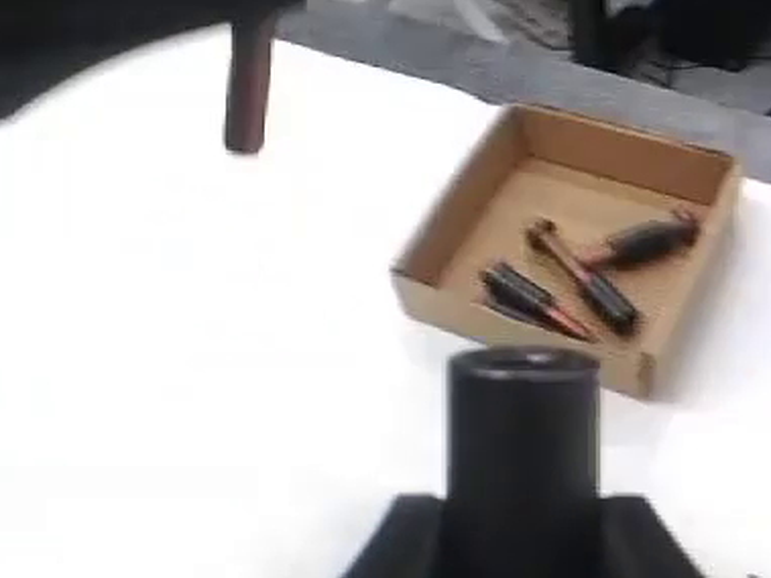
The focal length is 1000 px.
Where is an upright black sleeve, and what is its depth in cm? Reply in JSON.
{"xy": [519, 481], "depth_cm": 10.9}
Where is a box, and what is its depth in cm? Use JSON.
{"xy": [523, 326], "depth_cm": 51.9}
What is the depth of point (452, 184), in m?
0.583
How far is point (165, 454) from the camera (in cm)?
52.4
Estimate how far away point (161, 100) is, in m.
0.729
